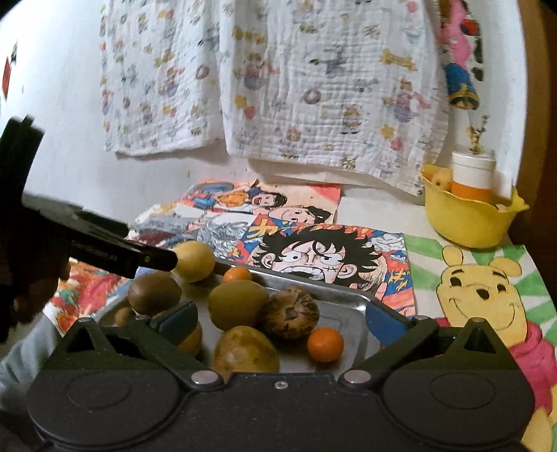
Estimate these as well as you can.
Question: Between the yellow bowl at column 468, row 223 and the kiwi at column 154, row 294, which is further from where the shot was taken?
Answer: the yellow bowl

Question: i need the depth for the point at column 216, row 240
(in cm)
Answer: 43.1 cm

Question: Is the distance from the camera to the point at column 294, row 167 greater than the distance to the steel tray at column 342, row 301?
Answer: yes

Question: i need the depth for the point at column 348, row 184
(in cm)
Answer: 55.0 cm

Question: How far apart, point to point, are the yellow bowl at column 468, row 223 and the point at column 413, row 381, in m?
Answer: 0.384 m

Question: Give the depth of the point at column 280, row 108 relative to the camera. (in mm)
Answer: 492 mm

